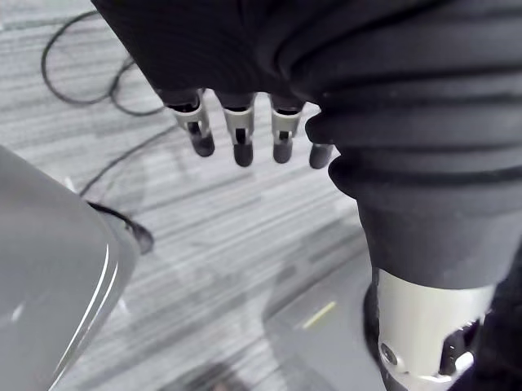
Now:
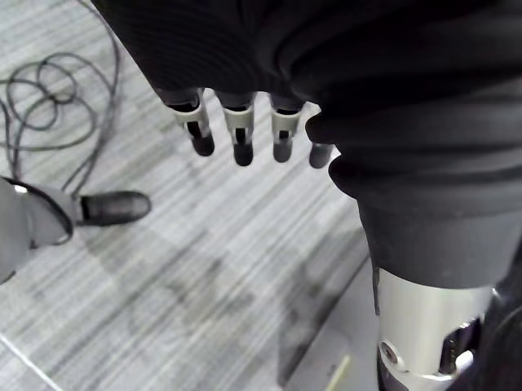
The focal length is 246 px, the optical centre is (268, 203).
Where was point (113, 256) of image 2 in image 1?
[177, 158]
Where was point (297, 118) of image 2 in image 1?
on the gripper
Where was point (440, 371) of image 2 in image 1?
on the gripper
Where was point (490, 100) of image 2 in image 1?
on the gripper
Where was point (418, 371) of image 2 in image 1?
on the gripper
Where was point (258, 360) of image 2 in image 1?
[255, 289]
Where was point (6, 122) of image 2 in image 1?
hidden
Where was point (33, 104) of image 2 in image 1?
hidden
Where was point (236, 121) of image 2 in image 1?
on the gripper
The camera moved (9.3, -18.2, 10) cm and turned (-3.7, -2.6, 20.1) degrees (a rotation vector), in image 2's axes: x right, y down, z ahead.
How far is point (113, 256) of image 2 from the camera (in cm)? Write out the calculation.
Same point in image 1: (177, 158)
Lens distortion: small
Without the rotation = (177, 158) rotated by (3.7, 2.6, -20.1) degrees = (176, 175)
Disparity in y = 175 - 256 = -81 px
Pixels from centre = 175 - 203 = -28 px
Depth = (focal length * move down - pixels from centre * move ahead) / disparity = (246 * (-18.2) - (-28) * 10) / (-81) = (-4477.2 - (-280)) / (-81) = -4197.2 / (-81) = 51.8 cm
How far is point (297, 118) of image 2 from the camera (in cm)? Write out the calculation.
Same point in image 1: it moves with the camera, so can't triangulate
Depth ≈ 14.4 cm
